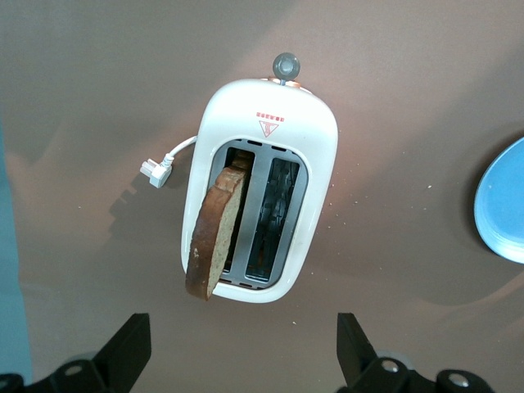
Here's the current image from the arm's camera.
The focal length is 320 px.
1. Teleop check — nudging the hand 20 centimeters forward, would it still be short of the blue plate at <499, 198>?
yep
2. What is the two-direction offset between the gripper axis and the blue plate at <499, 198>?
33.8 centimeters right, then 4.0 centimeters up
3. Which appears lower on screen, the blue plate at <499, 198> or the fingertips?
the fingertips
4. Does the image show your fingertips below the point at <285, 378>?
nope
